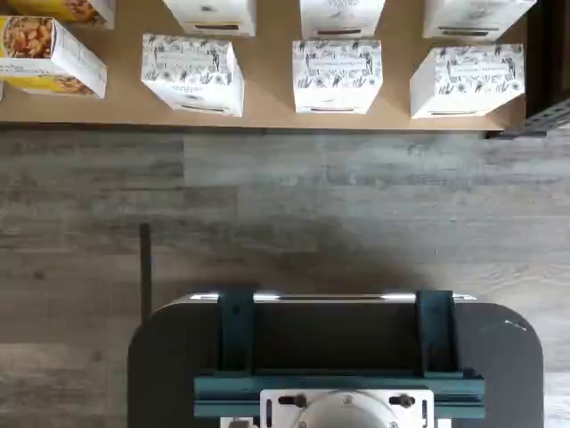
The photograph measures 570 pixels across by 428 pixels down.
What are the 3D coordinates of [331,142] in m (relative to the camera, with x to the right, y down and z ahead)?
(0.072, -0.149, 0.980)

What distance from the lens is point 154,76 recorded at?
739 mm

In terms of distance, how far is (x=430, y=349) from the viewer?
0.62m

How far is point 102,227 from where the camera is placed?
0.99 meters

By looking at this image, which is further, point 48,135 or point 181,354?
point 48,135

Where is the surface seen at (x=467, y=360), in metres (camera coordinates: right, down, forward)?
(0.208, 0.163, 0.644)

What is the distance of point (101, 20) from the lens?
90.3cm

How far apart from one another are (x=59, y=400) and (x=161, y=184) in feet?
1.44

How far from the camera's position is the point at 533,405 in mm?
646

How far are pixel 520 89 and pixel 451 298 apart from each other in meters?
0.31

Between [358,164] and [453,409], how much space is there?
0.51 metres

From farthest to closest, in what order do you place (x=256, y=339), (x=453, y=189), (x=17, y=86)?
(x=453, y=189)
(x=17, y=86)
(x=256, y=339)

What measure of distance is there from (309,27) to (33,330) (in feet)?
2.38

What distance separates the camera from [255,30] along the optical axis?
89.9 centimetres

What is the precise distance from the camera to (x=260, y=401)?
1.907 feet

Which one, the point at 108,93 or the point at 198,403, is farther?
the point at 108,93

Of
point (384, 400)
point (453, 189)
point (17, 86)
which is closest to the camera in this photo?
point (384, 400)

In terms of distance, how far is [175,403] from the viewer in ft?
2.13

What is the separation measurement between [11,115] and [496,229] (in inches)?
34.32

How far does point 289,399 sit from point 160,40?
0.50 meters

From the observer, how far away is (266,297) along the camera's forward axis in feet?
2.17

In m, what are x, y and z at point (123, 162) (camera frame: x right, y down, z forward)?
(-0.311, -0.112, 0.991)

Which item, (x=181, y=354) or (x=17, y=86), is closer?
(x=181, y=354)
